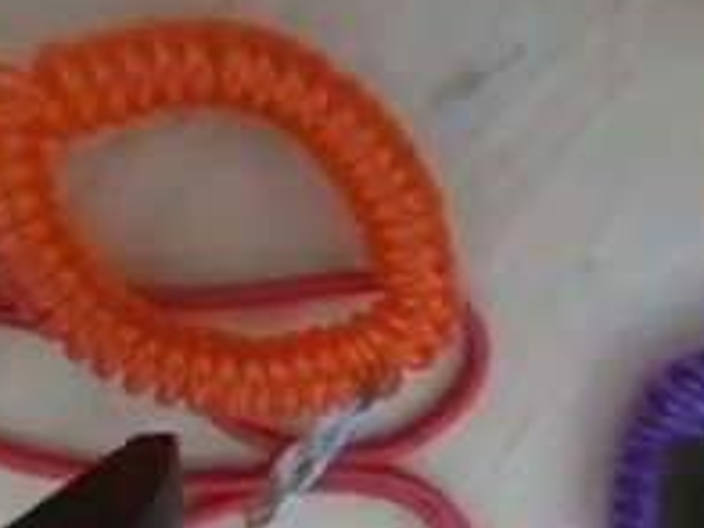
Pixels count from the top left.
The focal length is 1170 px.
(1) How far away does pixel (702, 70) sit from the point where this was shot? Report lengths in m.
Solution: 0.143 meters.
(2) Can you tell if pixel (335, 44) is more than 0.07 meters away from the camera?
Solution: Yep.
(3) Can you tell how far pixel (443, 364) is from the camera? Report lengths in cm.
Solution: 14.5 centimeters.
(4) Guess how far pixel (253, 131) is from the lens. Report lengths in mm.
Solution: 128 millimeters.
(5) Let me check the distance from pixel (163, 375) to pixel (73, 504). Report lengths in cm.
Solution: 3.7 centimeters.
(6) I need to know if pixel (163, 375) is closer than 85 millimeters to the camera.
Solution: Nope.
